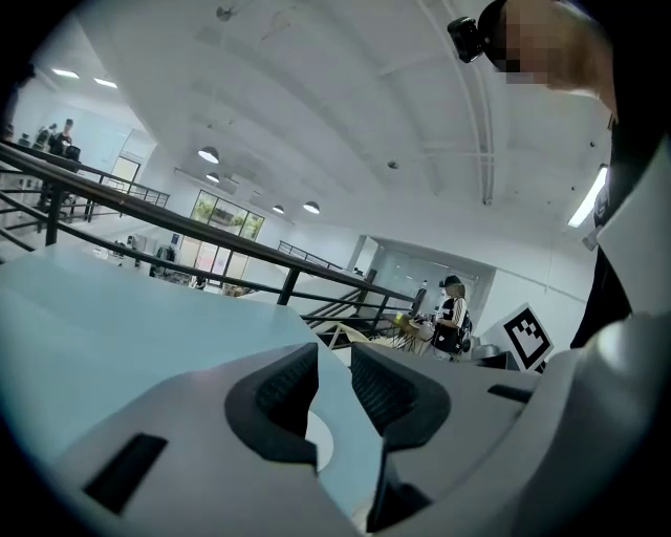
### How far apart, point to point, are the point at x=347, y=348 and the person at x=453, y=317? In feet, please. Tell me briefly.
Just about 4.6 feet.

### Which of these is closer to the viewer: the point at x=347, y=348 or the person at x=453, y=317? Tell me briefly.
the person at x=453, y=317

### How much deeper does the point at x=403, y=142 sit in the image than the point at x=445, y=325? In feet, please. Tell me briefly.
3.0 feet more distance.

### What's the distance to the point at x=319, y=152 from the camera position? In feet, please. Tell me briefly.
12.3 feet or so.

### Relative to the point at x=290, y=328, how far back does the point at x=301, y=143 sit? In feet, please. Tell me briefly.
Around 9.4 feet, I think.

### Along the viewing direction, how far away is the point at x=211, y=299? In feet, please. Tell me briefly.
Approximately 1.8 feet.

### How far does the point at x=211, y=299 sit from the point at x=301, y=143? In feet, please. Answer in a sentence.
The distance is about 14.8 feet.

